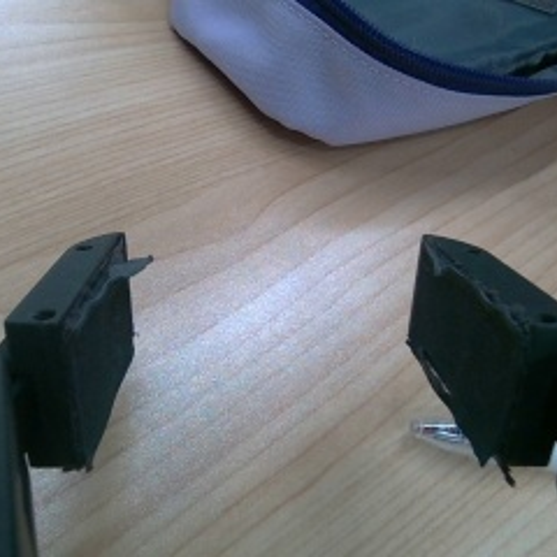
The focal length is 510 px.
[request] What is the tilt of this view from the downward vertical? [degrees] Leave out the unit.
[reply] 35
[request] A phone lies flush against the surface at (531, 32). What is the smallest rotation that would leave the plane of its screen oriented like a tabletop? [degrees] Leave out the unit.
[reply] 10
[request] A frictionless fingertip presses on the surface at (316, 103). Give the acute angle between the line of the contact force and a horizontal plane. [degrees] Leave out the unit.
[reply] 19
